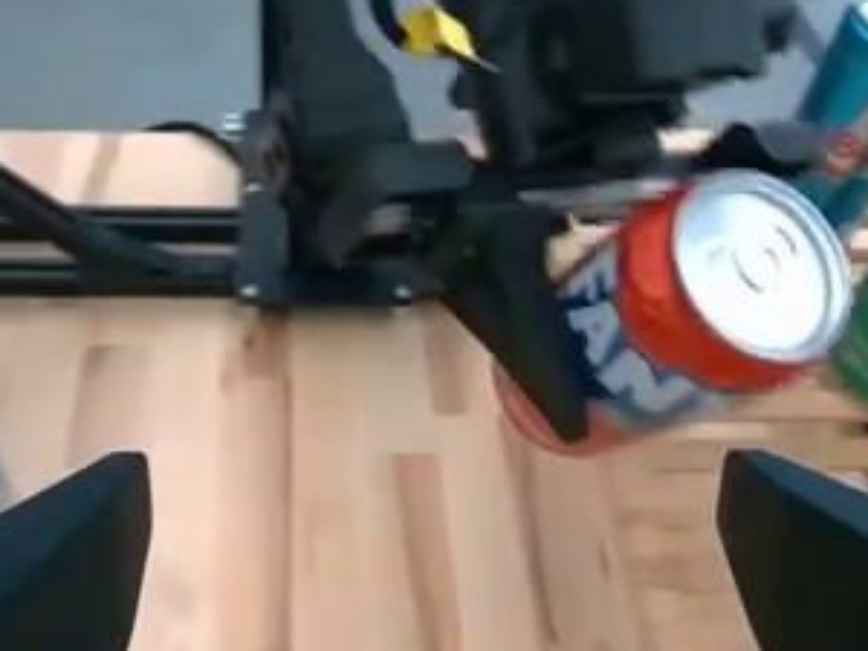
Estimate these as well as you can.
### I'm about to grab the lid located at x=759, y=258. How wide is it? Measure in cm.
5.4

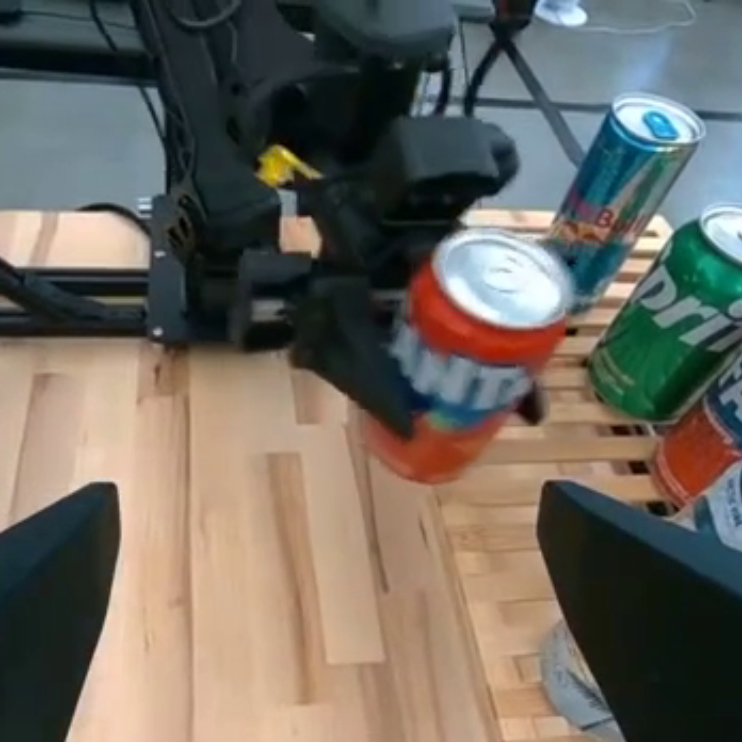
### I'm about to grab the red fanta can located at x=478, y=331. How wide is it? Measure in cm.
6.1

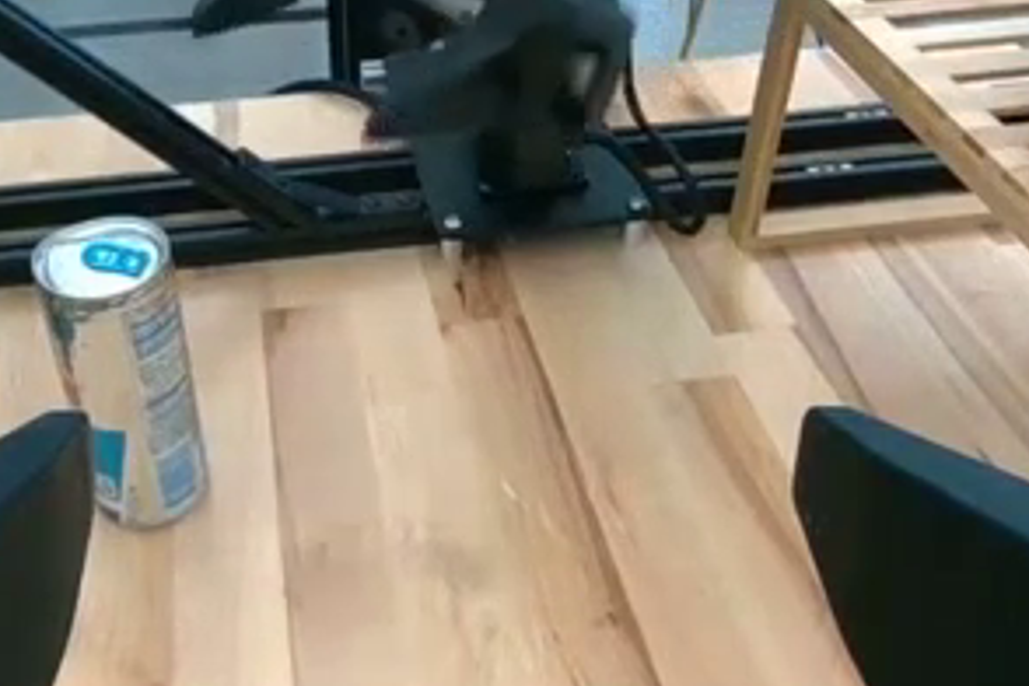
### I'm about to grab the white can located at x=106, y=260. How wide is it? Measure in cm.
4.8

